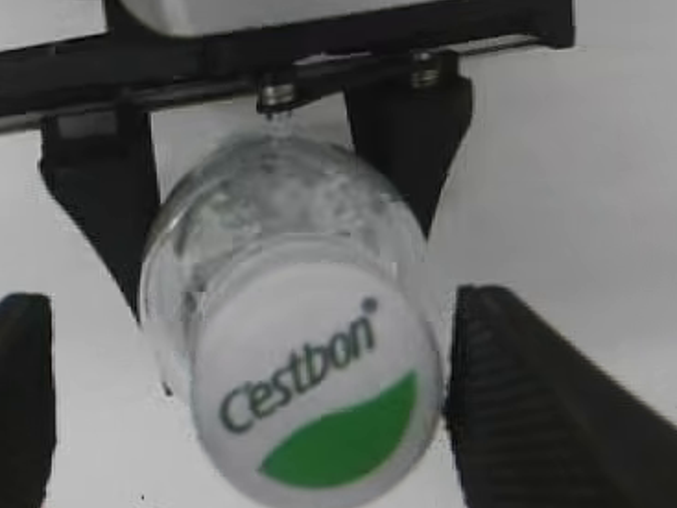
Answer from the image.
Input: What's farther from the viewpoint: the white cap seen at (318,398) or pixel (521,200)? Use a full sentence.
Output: Of the white cap seen at (318,398) and pixel (521,200), the one with the larger depth is pixel (521,200).
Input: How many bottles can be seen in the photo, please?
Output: One bottle.
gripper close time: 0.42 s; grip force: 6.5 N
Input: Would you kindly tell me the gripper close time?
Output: The gripper close time is 0.42 s.
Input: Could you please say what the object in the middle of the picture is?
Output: It is a clear plastic bottle with a white cap, seen from the cap end.
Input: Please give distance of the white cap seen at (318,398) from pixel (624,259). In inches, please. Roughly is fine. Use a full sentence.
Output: The actual distance between the white cap seen at (318,398) and pixel (624,259) is close to 8 inches.
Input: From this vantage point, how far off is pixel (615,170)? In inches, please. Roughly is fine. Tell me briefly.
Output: From the lens, pixel (615,170) is about 12 inches away.
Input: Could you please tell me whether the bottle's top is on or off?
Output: It is on.
